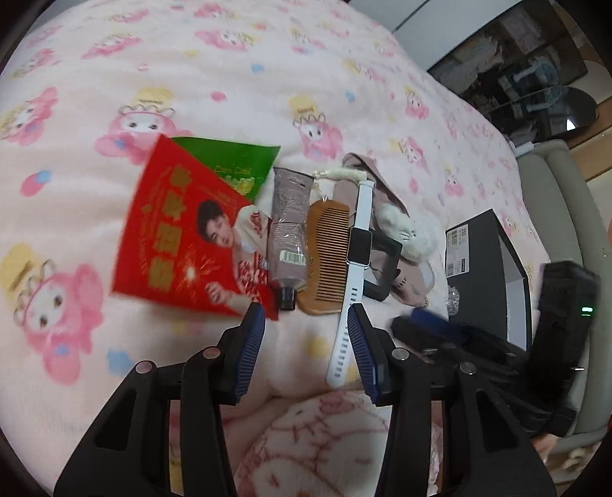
- So how much further back is pixel (285, 171) than pixel (331, 337), then? Tell me briefly.
- by 4.9 centimeters
- Give the depth of pixel (429, 273) relative to the camera. Tell me briefly.
- About 28.2 centimeters from the camera.
- How much distance separates the camera from pixel (496, 296)? Tell me briefly.
- Looks like 24.2 centimeters.
- Relative to the camera, is pixel (187, 208) nearer than pixel (433, 151)? Return a boolean.
- true
- If I'm looking through this camera, how far away is pixel (311, 78)? Tell me briefly.
- I'd estimate 26.0 centimeters.
